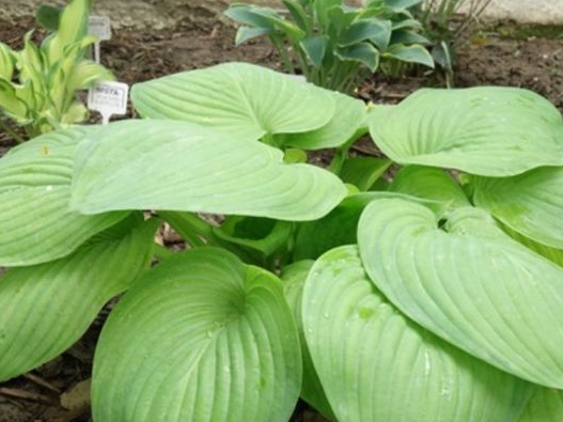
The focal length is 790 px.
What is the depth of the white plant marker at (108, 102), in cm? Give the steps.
Opposite edges: (105, 80), (105, 124)
True span parallel to the image plane ≈ 9.6 cm
Span in the image = 124 - 80 = 44 px
Depth = focal length · true span / span in the image = 790 · 9.6 / 44 = 172.4 cm
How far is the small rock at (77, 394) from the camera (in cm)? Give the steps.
Opposite edges: (60, 406), (90, 379)
True span parallel to the image plane ≈ 6.7 cm
Span in the image = √((90 - 60)² + (406 - 379)²) = 40 px
Depth = focal length · true span / span in the image = 790 · 6.7 / 40 = 132.3 cm
